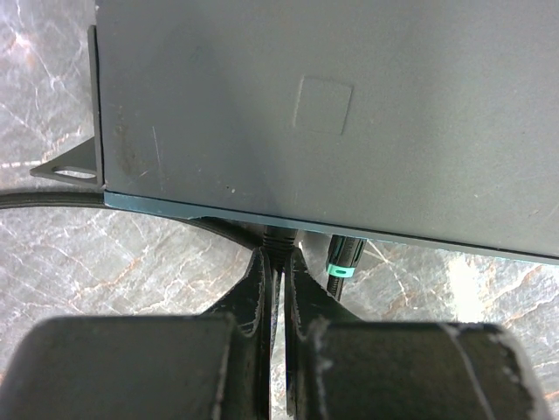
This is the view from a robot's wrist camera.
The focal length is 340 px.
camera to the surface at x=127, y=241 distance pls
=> roughly 0.152 meters
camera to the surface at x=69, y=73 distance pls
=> roughly 0.121 meters
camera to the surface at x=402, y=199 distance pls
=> roughly 0.093 meters
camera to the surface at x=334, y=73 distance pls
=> roughly 0.080 meters
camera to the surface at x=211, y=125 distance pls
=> roughly 0.086 meters
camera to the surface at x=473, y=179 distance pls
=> roughly 0.090 meters
